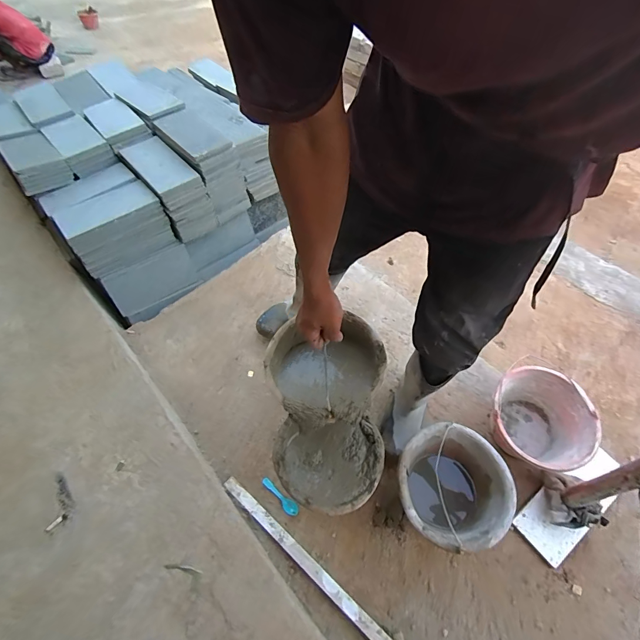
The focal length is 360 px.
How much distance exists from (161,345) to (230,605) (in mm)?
750

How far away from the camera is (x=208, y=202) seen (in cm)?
129.9

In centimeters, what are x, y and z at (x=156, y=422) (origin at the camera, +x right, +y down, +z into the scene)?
(-44.0, 27.6, 97.3)

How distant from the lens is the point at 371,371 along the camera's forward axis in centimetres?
79.8

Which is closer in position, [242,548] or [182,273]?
[242,548]

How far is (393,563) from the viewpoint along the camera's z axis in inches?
34.09

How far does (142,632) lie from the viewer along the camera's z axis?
2.415ft

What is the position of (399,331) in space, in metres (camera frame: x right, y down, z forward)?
(0.264, 0.038, 1.198)

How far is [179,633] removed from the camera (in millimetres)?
733

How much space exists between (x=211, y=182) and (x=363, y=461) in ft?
3.429

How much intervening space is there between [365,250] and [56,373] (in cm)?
96.4

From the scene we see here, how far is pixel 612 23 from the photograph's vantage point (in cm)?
22.8

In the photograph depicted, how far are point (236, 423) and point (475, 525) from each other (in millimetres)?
663

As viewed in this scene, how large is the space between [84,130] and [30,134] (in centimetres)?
17.1

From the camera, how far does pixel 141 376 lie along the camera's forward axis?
3.422ft

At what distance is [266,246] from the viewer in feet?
4.654

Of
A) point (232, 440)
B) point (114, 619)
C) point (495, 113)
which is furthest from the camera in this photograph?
point (232, 440)

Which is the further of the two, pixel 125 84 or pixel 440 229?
pixel 125 84

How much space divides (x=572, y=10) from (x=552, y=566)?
1.055m

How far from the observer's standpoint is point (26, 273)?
1.245 meters

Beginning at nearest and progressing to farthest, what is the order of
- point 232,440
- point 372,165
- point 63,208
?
point 372,165 → point 232,440 → point 63,208

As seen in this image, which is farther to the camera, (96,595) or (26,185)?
(26,185)

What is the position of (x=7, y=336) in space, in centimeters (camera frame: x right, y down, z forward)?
(-97.1, 5.2, 112.2)
